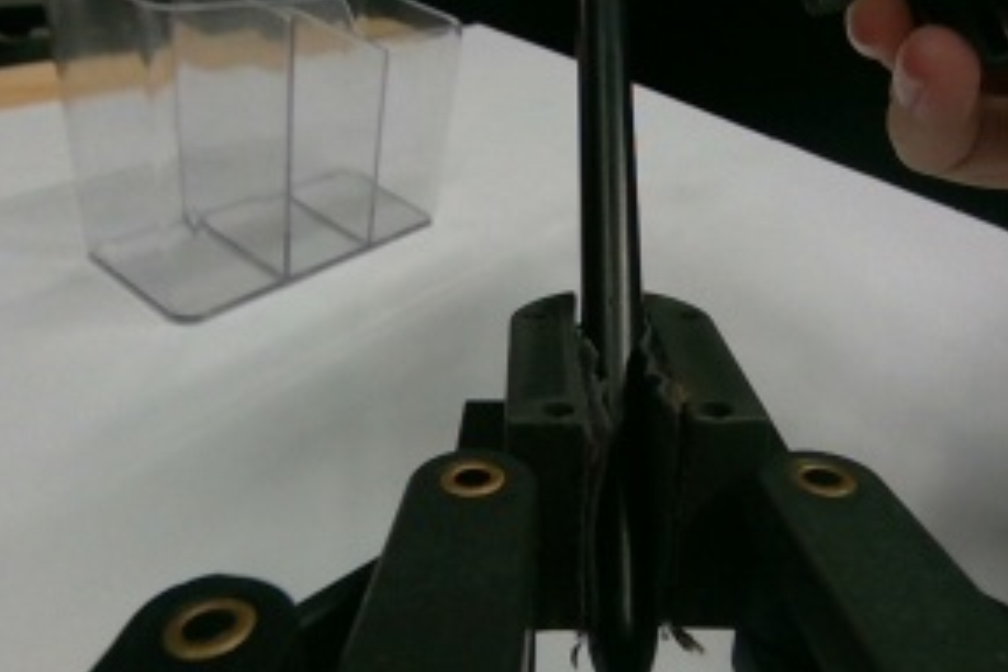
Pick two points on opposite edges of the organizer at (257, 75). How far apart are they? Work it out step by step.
Real size ~ 12.9 cm
Edge pixels: (68, 131), (442, 131)
Size in pixels = 442 - 68 = 374 px
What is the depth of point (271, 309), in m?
0.262
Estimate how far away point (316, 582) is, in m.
0.182
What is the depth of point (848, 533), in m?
0.065
